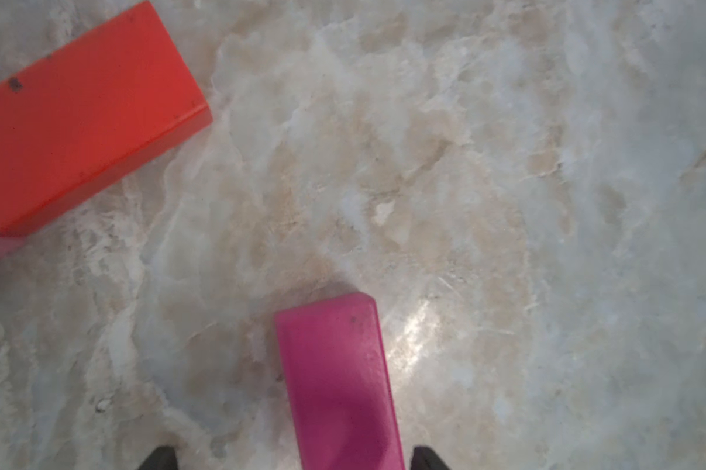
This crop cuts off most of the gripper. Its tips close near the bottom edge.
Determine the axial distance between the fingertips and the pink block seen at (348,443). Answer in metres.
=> 0.009 metres
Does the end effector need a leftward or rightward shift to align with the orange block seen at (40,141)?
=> left
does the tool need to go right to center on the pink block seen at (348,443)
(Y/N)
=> Y
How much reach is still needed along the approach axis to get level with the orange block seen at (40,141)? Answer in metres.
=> 0.036 metres
